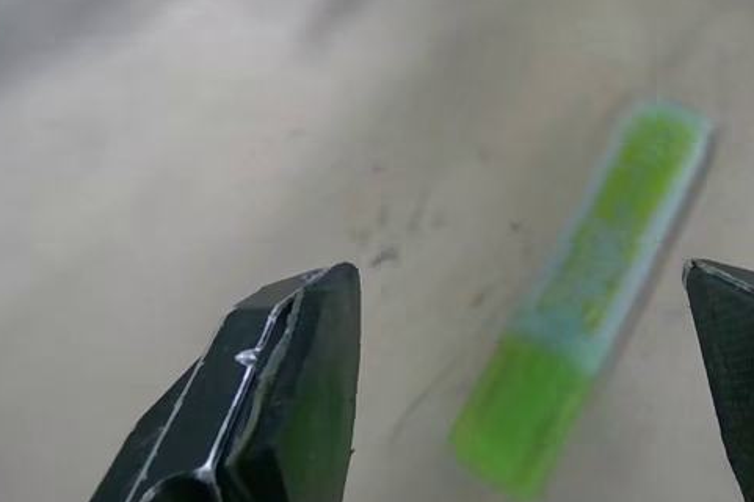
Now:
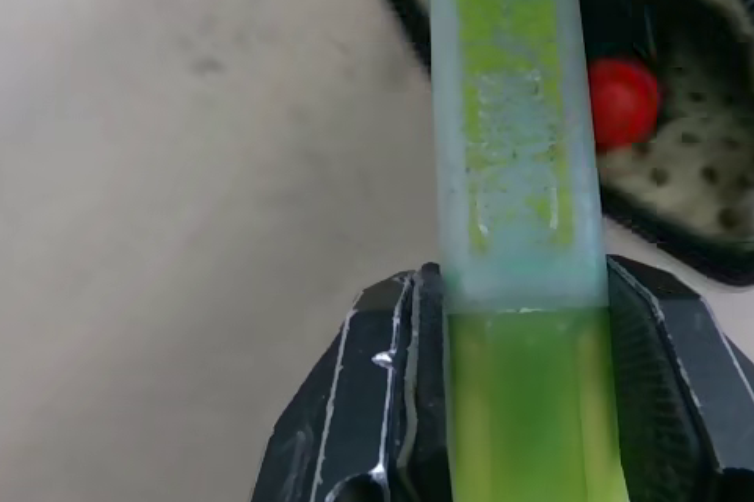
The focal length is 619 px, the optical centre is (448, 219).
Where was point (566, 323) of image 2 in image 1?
moved
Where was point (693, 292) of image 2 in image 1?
on the gripper
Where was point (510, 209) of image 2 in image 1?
moved
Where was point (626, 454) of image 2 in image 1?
on the gripper
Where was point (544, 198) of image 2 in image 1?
moved
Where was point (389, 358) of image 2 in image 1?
on the gripper
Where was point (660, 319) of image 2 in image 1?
on the gripper
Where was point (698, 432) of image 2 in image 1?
on the gripper
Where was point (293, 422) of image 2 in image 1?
on the gripper
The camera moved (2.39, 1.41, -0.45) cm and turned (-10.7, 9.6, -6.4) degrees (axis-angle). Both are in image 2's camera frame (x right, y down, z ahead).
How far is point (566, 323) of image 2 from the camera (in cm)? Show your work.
Same point in image 1: it moved, so can't triangulate
Depth ~ 8.7 cm
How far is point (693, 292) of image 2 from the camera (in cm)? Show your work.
Same point in image 1: it moves with the camera, so can't triangulate
Depth ~ 7.8 cm
